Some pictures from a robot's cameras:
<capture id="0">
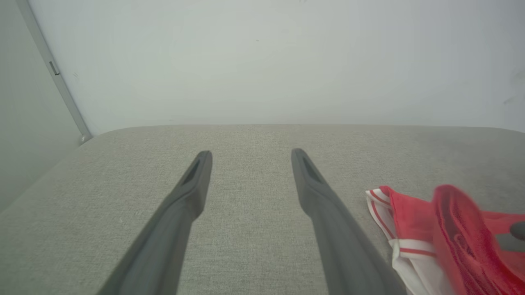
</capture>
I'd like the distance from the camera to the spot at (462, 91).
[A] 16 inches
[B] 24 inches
B
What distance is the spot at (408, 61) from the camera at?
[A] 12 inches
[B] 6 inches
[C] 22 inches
C
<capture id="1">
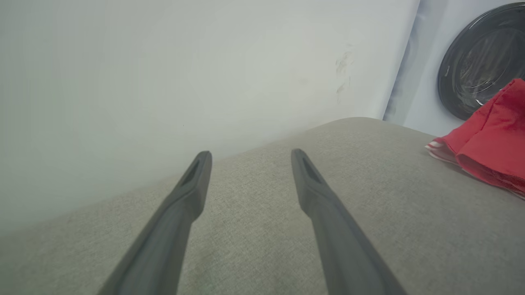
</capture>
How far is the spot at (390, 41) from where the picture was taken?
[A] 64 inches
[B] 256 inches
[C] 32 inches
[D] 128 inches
C
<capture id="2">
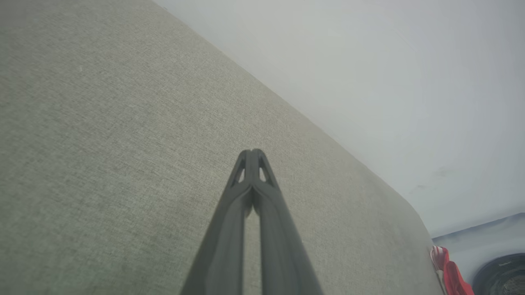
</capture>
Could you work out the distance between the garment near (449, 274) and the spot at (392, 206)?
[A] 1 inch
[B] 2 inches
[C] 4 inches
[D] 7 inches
D
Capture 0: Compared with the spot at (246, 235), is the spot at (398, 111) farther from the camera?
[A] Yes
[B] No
A
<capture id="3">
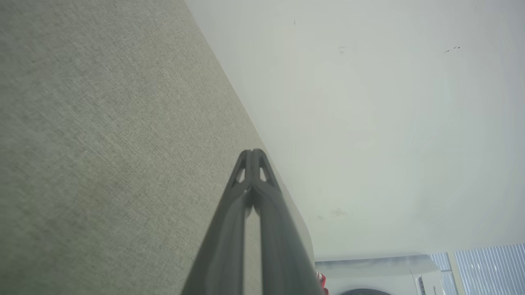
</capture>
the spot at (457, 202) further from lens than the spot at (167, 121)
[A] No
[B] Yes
B
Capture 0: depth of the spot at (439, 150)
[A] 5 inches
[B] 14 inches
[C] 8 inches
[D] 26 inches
B
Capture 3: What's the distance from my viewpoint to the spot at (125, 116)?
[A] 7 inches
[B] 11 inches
A
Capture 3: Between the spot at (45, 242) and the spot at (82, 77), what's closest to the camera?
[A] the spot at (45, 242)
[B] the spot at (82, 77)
A
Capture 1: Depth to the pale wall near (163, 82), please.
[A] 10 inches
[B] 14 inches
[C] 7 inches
B
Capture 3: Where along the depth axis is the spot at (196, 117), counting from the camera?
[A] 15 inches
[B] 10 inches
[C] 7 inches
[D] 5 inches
B
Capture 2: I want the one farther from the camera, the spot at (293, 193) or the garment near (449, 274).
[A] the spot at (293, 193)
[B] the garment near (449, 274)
B
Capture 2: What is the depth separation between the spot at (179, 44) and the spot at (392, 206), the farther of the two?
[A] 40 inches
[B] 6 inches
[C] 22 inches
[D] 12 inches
B
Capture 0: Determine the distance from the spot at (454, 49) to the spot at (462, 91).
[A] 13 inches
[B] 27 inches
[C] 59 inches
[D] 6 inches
D
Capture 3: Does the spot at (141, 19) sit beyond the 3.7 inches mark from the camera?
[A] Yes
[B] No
A
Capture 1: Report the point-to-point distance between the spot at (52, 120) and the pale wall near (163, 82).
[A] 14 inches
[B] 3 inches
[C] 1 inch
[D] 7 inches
D
